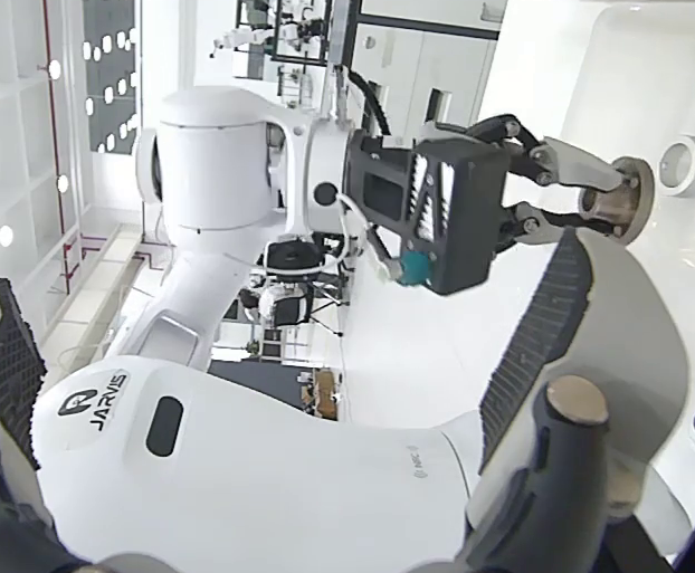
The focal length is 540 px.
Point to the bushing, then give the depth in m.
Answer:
[617, 199], 0.322 m

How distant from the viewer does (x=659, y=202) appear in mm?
487

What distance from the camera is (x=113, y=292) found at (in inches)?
254.45

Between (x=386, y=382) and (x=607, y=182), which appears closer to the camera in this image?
(x=607, y=182)

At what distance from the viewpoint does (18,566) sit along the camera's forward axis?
0.059m

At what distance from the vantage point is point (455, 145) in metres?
0.240

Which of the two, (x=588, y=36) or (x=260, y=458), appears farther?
(x=588, y=36)

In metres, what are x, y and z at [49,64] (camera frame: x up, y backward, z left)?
(2.547, -5.710, 3.495)

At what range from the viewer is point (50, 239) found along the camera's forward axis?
624.4 centimetres

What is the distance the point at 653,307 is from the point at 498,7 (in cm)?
112.0

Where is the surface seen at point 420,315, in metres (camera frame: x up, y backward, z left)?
(-0.198, -3.519, -0.416)

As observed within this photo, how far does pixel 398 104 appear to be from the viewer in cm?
109.0

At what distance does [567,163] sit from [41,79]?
22.412 feet

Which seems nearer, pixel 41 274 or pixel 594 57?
pixel 594 57

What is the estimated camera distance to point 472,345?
9.085 feet

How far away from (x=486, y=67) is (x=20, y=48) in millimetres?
5994

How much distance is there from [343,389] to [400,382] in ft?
5.018

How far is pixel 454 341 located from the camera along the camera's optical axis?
2.983 m
